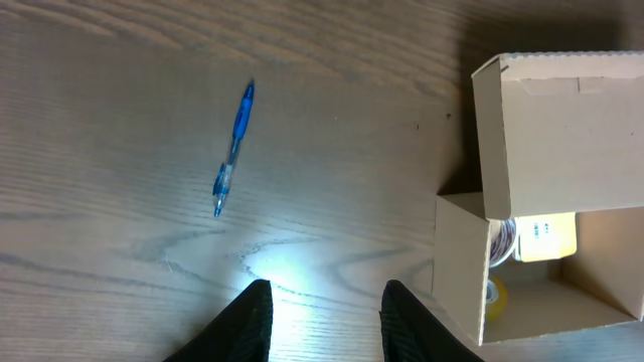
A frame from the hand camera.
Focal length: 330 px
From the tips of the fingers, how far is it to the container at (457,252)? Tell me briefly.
I estimate 298 mm.
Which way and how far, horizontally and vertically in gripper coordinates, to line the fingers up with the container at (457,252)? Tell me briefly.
Go 144 mm to the right and 152 mm down.
